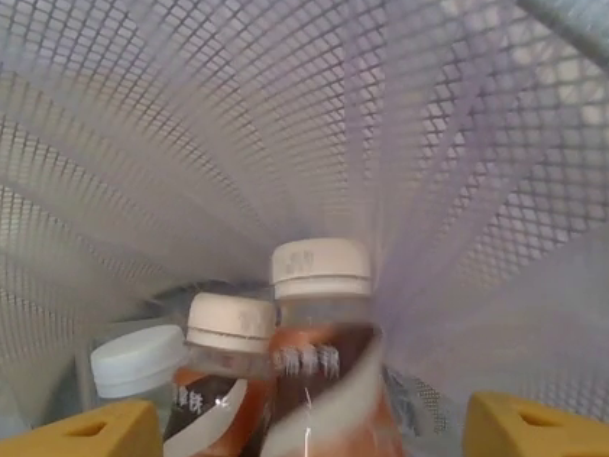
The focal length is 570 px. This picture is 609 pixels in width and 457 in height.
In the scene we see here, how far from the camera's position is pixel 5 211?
0.184 meters

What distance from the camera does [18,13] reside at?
11.6cm

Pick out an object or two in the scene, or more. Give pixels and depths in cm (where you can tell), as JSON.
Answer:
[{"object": "blurred brown bottle", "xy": [318, 450]}, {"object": "bin", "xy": [599, 16], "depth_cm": 7.1}]

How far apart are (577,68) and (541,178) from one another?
0.022 m

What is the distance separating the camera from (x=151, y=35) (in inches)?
4.76

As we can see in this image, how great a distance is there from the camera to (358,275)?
0.179m

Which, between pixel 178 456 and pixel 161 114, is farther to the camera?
pixel 178 456

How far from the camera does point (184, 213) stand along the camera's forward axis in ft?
0.660

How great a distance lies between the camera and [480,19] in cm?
8.0

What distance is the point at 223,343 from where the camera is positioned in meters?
0.211

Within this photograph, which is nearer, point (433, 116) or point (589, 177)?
point (589, 177)

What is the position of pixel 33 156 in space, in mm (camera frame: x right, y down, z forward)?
(-77, -20, 160)

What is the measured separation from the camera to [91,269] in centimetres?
24.2

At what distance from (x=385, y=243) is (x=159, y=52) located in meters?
0.076

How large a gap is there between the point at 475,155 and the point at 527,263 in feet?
0.081

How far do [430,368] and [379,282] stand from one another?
0.101 feet

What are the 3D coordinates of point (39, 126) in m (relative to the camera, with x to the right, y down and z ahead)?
(-0.070, -0.027, 0.148)
